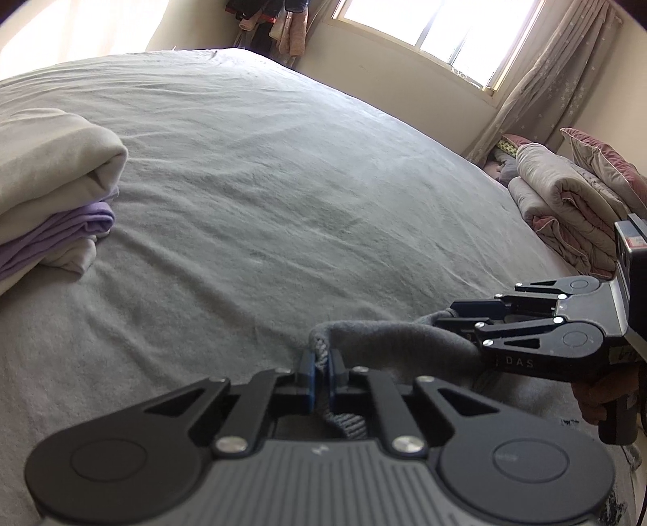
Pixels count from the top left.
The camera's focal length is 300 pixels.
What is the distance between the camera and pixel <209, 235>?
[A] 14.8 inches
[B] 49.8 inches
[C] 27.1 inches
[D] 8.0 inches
D
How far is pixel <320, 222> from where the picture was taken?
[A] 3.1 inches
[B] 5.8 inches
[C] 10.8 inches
C
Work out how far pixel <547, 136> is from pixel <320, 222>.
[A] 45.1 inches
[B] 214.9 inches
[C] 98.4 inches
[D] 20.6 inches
C
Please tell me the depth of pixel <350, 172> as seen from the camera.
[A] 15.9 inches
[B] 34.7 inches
A
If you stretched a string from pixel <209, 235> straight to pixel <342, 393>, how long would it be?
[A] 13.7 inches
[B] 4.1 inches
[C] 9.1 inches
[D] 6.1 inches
D
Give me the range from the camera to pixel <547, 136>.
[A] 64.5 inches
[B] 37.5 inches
A
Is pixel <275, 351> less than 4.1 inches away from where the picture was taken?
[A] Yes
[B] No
B
